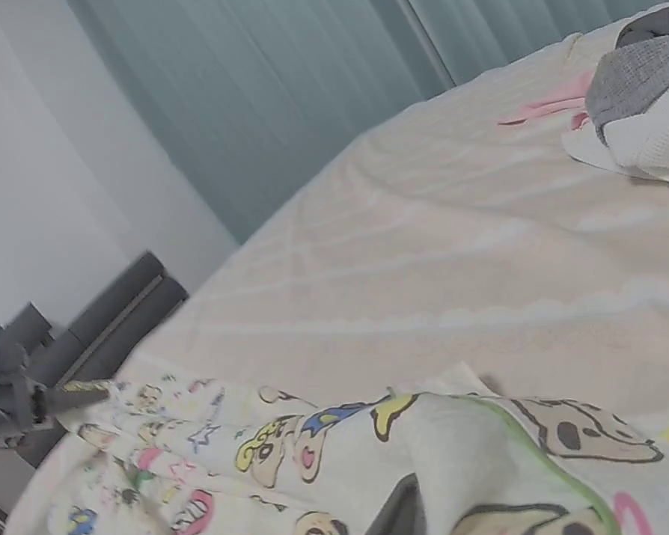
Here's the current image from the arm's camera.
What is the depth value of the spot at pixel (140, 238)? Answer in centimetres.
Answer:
The depth is 212.4 centimetres.
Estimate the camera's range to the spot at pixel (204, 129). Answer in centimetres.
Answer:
It's about 199.3 centimetres away.
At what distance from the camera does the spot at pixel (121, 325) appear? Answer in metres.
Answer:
About 1.912 metres.
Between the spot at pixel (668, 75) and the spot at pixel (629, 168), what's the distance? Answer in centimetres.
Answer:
Roughly 6.8 centimetres.
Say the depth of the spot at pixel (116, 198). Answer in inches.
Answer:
Estimated at 80.1 inches.
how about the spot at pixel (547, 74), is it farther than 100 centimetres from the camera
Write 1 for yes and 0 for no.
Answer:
0
